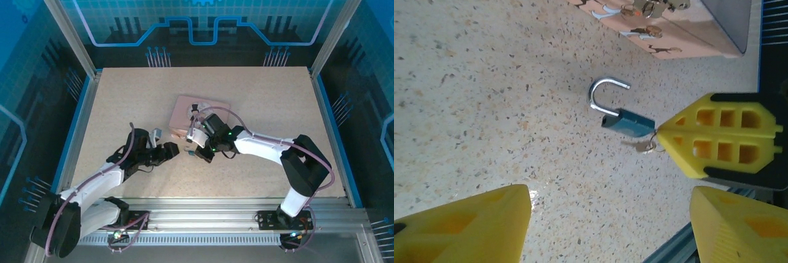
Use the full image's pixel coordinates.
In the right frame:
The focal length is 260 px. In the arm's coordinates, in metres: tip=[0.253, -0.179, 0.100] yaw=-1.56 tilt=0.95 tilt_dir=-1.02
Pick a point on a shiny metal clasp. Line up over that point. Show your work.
Shiny metal clasp: at (656, 5)
Where the gripper would land: (493, 157)
Gap right in the image ≈ 0.077 m
Gap up in the image ≈ 0.093 m
Image right, in the arm's axes = (cos(yaw), sin(yaw)) = (cos(-1.56), sin(-1.56)) = (0.011, -1.000)
Image up, in the arm's axes = (-sin(yaw), cos(yaw)) = (1.000, 0.011)
Move = gap right × image right + gap up × image up = 0.077 × (0.011, -1.000) + 0.093 × (1.000, 0.011) = (0.094, -0.076) m
Goal = tip + move = (0.253, -0.179) + (0.094, -0.076) = (0.347, -0.255) m
Length of the move = √(0.094² + (-0.076)²) = 0.121 m
Lined up before moving (within 0.02 m)? 0.121 ≥ 0.02, so no
